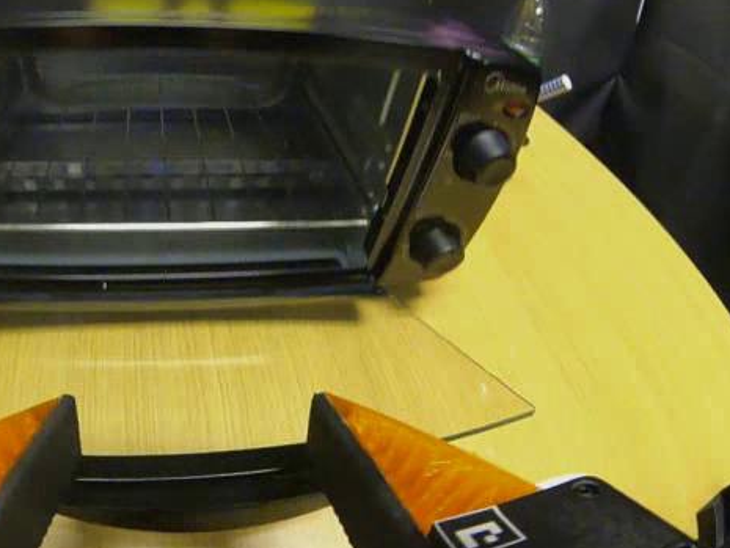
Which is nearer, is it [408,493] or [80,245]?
[408,493]

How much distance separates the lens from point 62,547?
0.545ft

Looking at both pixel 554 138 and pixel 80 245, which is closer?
pixel 80 245

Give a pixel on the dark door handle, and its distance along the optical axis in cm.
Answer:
(186,485), 14.0 cm

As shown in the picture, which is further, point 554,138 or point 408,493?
point 554,138

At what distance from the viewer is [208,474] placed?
0.144m

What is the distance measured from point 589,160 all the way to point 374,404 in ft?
1.603

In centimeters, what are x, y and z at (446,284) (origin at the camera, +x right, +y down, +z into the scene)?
(5.9, 1.0, 35.7)

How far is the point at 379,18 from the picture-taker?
0.207 metres

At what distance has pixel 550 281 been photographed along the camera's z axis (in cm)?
39.4

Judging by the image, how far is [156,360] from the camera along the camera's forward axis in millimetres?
251

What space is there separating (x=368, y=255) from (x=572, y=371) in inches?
7.08

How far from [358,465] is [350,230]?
0.643 feet

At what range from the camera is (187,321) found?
27.5 centimetres

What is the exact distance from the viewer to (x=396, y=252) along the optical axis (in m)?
0.288

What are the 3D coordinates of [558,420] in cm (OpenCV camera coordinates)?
(13.2, 10.8, 30.0)

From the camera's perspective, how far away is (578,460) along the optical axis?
0.919 ft

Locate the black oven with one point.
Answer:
(186, 148)

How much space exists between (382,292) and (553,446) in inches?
6.36
